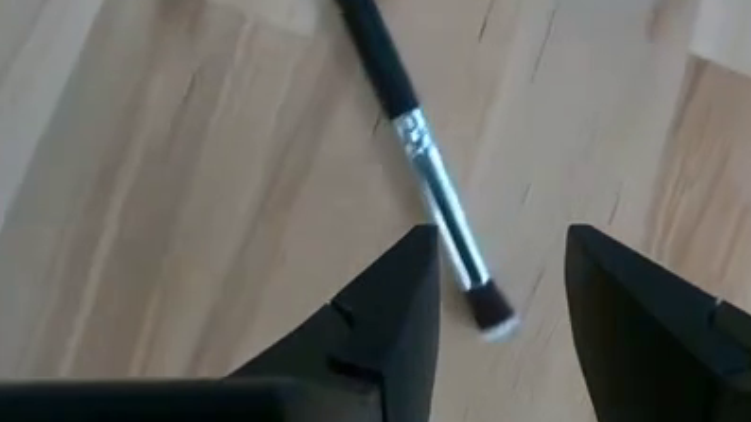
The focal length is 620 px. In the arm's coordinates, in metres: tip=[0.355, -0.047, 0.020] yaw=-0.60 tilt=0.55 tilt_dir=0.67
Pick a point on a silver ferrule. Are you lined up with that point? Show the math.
Silver ferrule: pixel (411, 125)
Spot straight below the gripper: (478, 246)
Error right in the picture ≈ -0.016 m
Error up in the picture ≈ 0.027 m
Picture right, in the arm's axes = (cos(yaw), sin(yaw)) = (cos(-0.60), sin(-0.60)) = (0.825, -0.565)
Picture up, in the arm's axes = (-sin(yaw), cos(yaw)) = (0.565, 0.825)
Move = error right × picture right + error up × picture up = -0.016 × (0.825, -0.565) + 0.027 × (0.565, 0.825) = (0.002, 0.031) m
Goal = tip + move = (0.355, -0.047) + (0.002, 0.031) = (0.357, -0.016) m
Length of the move = √(0.002² + 0.031²) = 0.031 m
Lined up (within 0.02 m)? 0.031 ≥ 0.02, so no
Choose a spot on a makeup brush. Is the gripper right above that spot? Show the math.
Makeup brush: pixel (494, 318)
Spot straight below the gripper: (478, 246)
Error right in the picture ≈ 0.004 m
Error up in the picture ≈ -0.016 m
Picture right, in the arm's axes = (cos(yaw), sin(yaw)) = (cos(-0.60), sin(-0.60)) = (0.825, -0.565)
Picture up, in the arm's axes = (-sin(yaw), cos(yaw)) = (0.565, 0.825)
Move = error right × picture right + error up × picture up = 0.004 × (0.825, -0.565) + (-0.016) × (0.565, 0.825) = (-0.006, -0.015) m
Goal = tip + move = (0.355, -0.047) + (-0.006, -0.015) = (0.349, -0.062) m
Length of the move = √((-0.006)² + (-0.015)²) = 0.016 m
Lined up (within 0.02 m)? 0.016 < 0.02, so yes
